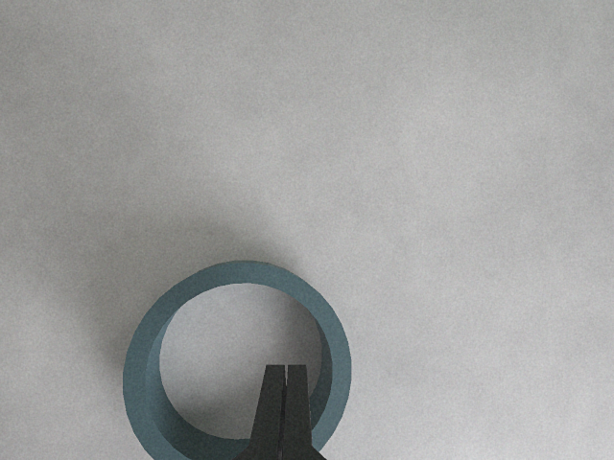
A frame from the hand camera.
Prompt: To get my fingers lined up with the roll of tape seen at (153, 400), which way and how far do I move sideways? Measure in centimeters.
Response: About 5.7 cm left.

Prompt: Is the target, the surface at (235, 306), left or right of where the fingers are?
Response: Looks like left.

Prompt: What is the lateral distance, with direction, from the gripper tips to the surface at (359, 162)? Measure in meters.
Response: Roughly 0.032 m right.

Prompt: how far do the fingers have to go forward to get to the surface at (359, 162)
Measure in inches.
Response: Something like 3.6 in.

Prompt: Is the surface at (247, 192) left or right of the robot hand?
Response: Confirmed: left.

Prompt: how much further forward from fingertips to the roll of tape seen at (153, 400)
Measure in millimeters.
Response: The roll of tape seen at (153, 400): 10 mm.

